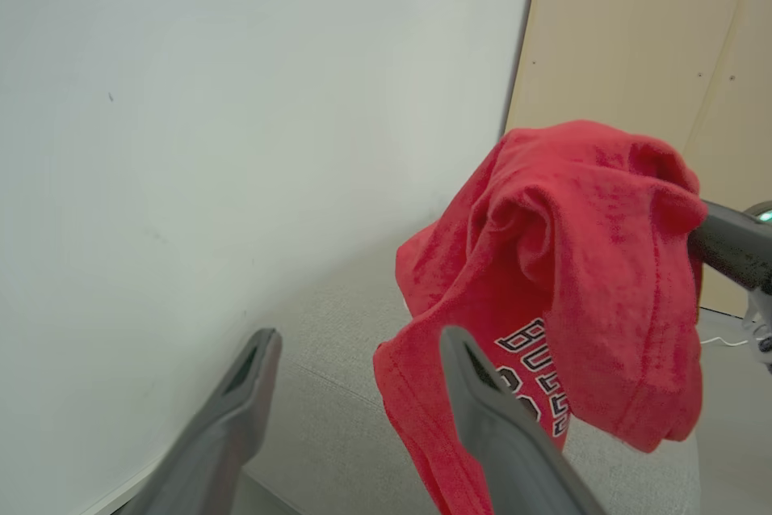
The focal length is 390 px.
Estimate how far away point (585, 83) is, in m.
1.204
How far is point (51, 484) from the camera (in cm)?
51.2
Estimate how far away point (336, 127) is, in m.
0.750
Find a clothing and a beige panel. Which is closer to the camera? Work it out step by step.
Clothing: at (560, 268), depth ≈ 15.0 cm
Beige panel: at (642, 65), depth ≈ 106.1 cm
Compare the depths: 15.0 < 106.1
Closer to the camera: clothing
